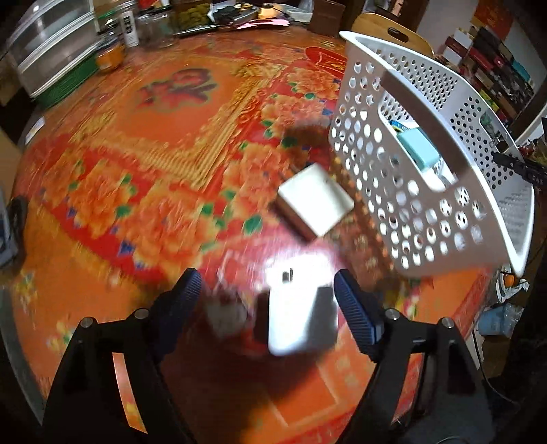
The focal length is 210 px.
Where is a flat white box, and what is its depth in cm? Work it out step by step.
Pixel: (315, 204)
Edge pixels: (292, 176), (336, 224)
Size in pixels = √((336 - 292)² + (224 - 176)²) = 65 px
Physical size ≈ 5.2 cm
Depth = focal length × physical size / size in pixels = 210 × 5.2 / 65 = 16.8 cm
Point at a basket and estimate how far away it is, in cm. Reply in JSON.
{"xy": [427, 153], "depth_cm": 14.3}
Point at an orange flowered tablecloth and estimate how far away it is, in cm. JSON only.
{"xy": [164, 136], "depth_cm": 21.1}
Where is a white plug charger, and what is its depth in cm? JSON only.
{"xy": [301, 314], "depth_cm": 12.0}
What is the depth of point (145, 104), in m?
0.233
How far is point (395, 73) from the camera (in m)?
0.084
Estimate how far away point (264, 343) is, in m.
0.142
